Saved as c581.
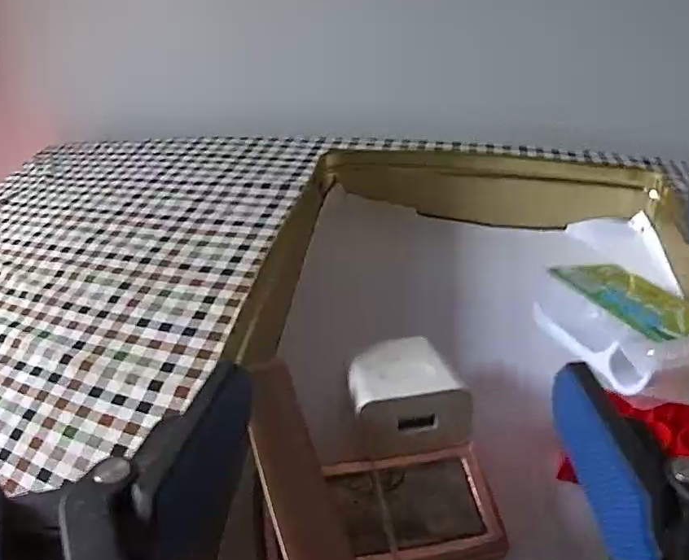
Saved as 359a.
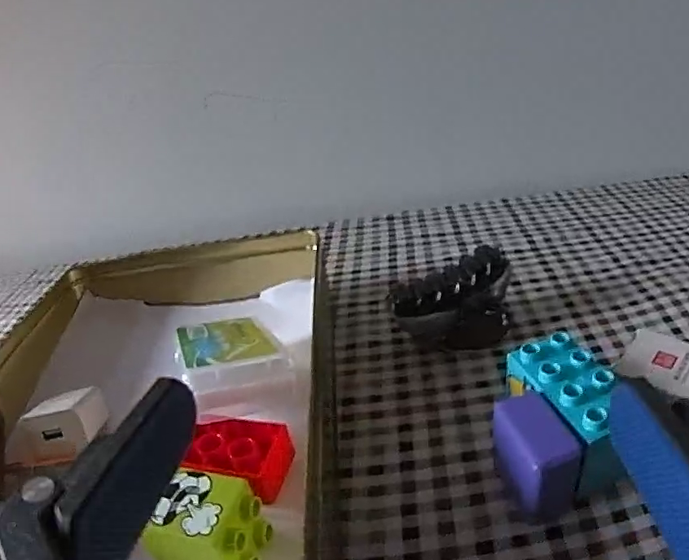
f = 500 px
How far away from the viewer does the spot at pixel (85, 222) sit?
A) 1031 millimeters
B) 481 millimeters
B)
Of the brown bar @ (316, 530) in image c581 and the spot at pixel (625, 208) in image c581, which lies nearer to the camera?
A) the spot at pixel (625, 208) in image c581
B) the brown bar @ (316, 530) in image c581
B)
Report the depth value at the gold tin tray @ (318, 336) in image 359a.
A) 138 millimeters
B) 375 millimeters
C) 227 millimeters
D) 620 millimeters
C)
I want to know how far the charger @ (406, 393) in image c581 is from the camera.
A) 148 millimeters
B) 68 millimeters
A)
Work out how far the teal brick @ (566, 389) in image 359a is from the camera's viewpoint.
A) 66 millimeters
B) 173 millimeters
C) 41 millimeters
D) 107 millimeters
B)
